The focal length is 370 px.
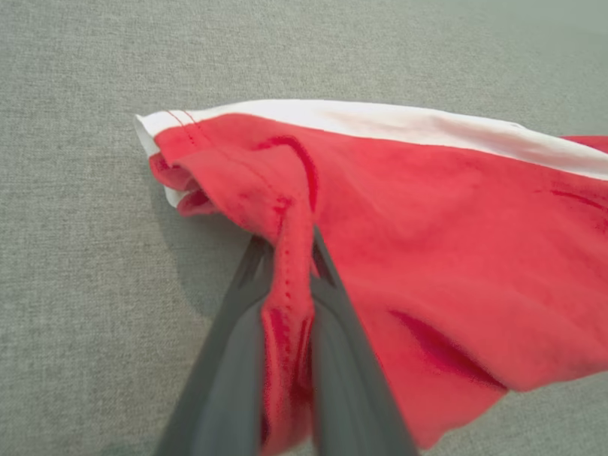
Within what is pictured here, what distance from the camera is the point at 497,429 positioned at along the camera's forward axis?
0.179 metres

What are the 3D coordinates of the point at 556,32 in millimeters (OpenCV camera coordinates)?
(296, -229, 428)

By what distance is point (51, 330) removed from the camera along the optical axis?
0.131 metres

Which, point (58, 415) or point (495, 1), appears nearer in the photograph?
point (58, 415)

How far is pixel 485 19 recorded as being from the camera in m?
0.379

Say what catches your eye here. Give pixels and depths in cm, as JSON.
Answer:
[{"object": "red cloth", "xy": [471, 255], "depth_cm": 20.9}]

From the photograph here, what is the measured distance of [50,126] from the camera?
16.2 cm

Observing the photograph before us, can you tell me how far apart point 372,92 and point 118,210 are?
0.582 ft

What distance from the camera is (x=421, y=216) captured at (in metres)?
0.197

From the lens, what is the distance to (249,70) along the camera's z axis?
21.8cm

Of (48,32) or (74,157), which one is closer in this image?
(74,157)

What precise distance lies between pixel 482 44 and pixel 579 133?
114 millimetres

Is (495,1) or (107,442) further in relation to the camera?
(495,1)

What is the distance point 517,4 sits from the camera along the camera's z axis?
782mm

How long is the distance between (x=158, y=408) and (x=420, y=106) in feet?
0.773

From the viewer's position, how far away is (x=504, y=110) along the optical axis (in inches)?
11.28

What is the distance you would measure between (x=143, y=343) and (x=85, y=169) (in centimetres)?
8.4

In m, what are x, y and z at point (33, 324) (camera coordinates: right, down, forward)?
(-0.102, 0.037, 0.129)
